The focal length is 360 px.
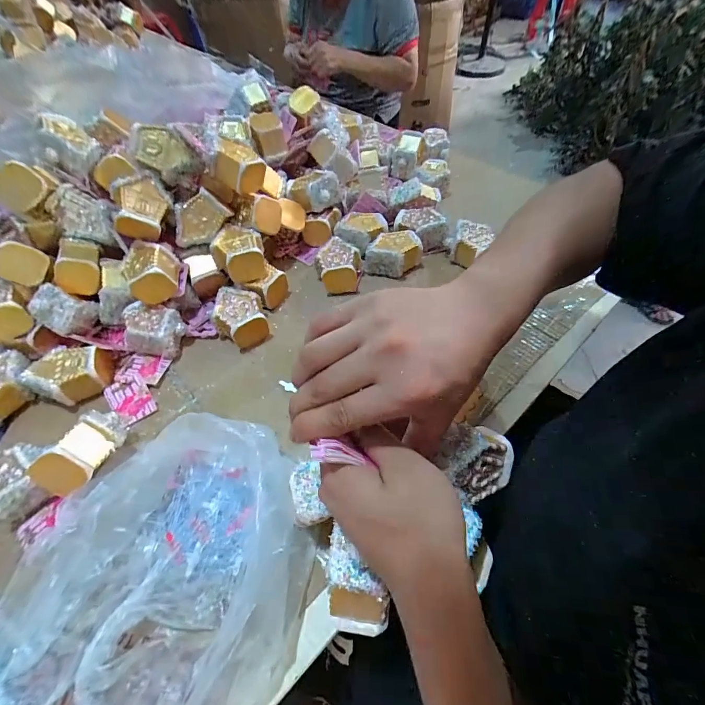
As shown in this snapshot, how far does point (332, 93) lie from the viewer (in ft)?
3.664

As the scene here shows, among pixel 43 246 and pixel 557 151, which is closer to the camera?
pixel 43 246

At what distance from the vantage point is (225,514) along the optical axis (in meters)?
0.354

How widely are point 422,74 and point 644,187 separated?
2123 millimetres

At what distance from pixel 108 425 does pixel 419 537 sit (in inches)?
13.66

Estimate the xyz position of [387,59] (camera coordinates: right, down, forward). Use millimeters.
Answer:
(97, -809, 992)

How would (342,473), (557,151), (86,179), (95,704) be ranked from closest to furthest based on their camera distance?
(342,473)
(95,704)
(86,179)
(557,151)

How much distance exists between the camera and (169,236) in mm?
501

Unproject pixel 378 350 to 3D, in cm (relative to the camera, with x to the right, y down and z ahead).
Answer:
(1.4, -0.1, 20.0)

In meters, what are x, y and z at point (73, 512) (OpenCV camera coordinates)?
(-0.257, 0.148, 0.332)

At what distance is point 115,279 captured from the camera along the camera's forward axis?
49.7 cm

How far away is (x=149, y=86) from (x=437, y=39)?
1.722 m

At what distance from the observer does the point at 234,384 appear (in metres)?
0.473

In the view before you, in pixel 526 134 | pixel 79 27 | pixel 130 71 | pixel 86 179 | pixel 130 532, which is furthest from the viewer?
pixel 526 134

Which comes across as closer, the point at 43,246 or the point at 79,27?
the point at 43,246

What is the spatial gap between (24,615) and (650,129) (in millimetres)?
2578

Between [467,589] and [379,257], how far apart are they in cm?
44.6

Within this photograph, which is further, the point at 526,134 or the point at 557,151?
the point at 526,134

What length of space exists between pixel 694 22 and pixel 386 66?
152.8 cm

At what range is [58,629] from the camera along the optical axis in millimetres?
305

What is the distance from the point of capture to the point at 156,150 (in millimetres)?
457

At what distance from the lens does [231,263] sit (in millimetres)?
477

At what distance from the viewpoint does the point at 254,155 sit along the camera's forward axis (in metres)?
0.498
